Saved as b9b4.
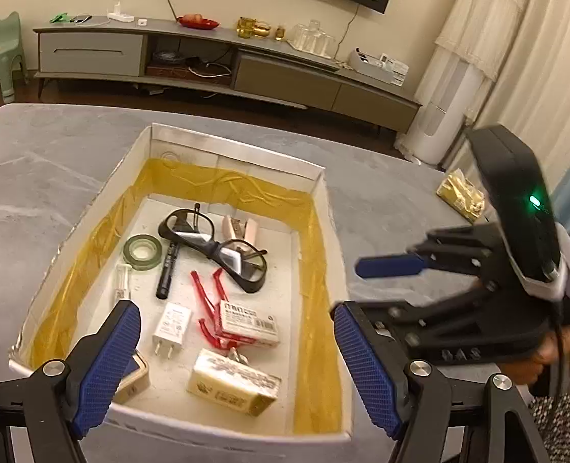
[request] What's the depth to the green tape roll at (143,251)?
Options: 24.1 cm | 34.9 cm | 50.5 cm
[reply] 34.9 cm
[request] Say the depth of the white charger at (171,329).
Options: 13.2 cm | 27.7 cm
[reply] 27.7 cm
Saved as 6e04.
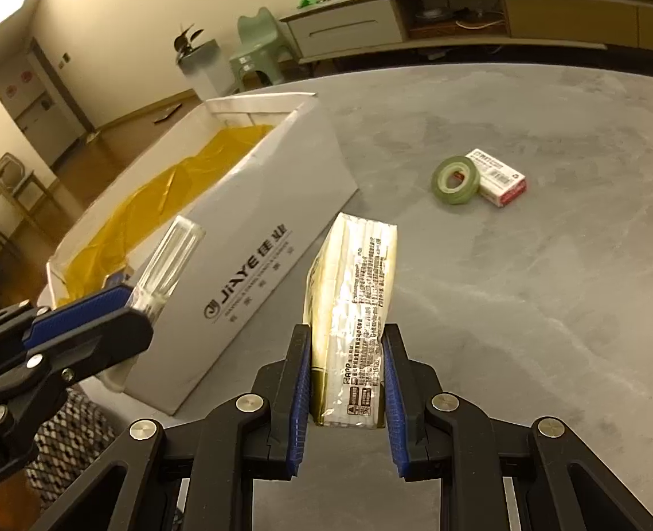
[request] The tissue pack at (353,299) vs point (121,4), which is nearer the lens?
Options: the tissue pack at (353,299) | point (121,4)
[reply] the tissue pack at (353,299)
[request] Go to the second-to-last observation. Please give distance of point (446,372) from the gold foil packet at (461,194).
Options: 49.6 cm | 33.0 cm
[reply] 49.6 cm
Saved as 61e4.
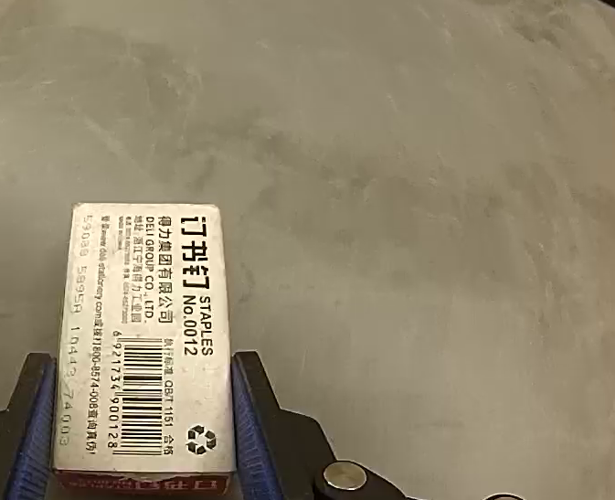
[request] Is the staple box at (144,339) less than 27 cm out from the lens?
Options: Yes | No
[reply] Yes
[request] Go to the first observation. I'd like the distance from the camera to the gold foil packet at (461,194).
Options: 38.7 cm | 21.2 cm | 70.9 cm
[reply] 70.9 cm
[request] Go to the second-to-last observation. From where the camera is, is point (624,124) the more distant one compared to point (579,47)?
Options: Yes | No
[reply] No
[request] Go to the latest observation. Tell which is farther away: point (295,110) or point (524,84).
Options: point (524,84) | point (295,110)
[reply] point (524,84)
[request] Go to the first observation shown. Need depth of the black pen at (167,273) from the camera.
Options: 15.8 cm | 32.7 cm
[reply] 32.7 cm
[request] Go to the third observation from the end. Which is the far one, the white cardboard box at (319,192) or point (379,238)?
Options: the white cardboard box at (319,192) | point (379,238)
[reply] point (379,238)
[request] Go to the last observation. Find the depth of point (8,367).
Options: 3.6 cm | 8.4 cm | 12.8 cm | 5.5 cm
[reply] 12.8 cm
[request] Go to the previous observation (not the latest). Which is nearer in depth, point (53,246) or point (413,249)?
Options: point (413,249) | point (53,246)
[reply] point (413,249)
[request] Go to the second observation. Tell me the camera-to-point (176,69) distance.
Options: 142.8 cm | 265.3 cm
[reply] 265.3 cm
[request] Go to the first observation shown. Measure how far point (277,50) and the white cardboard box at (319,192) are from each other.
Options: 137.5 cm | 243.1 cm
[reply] 137.5 cm
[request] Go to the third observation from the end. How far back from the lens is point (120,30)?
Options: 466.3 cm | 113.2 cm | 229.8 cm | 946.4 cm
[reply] 113.2 cm
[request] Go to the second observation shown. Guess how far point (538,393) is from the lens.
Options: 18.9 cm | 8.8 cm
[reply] 18.9 cm
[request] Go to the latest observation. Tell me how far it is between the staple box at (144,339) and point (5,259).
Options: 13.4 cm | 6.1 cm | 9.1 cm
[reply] 6.1 cm
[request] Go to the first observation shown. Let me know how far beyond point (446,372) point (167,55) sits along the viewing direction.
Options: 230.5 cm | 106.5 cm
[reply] 106.5 cm
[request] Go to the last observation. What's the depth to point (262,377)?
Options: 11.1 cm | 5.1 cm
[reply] 11.1 cm
